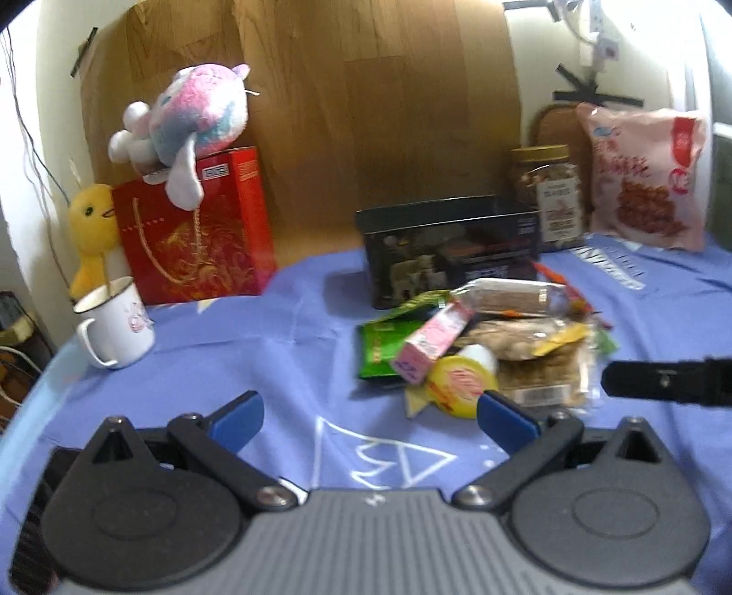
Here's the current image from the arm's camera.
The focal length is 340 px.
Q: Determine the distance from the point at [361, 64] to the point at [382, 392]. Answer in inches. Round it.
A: That's roughly 17in.
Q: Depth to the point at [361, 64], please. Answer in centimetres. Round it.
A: Roughly 39cm from the viewpoint.
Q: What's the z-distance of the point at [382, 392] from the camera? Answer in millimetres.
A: 248mm.
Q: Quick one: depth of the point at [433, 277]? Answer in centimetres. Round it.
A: Somewhere near 35cm.
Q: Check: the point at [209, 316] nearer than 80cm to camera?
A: Yes
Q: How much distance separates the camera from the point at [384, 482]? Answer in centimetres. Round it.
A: That's 18cm.
